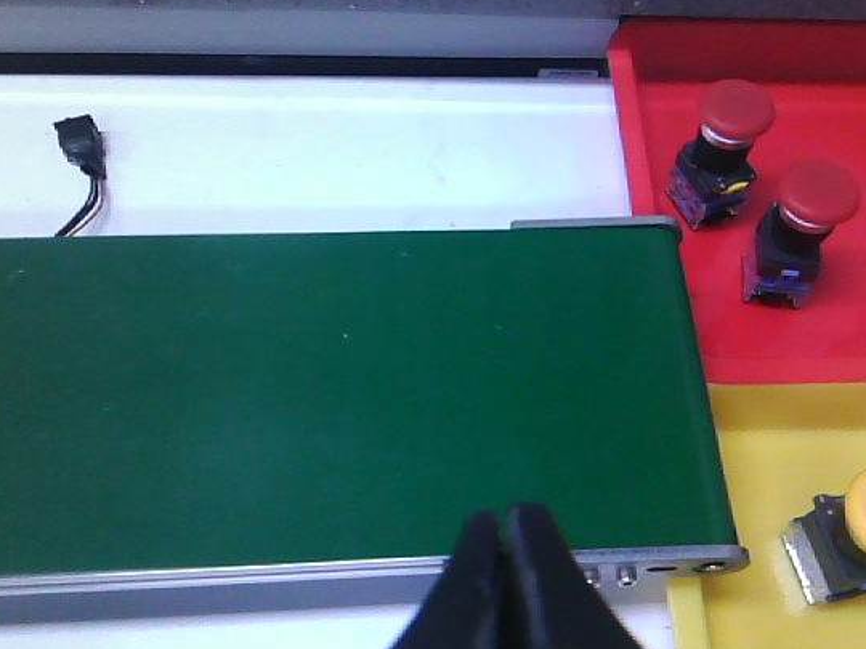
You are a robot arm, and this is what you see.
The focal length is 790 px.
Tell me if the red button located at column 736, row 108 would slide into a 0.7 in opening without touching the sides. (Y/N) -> N
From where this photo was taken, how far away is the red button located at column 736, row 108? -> approximately 15 in
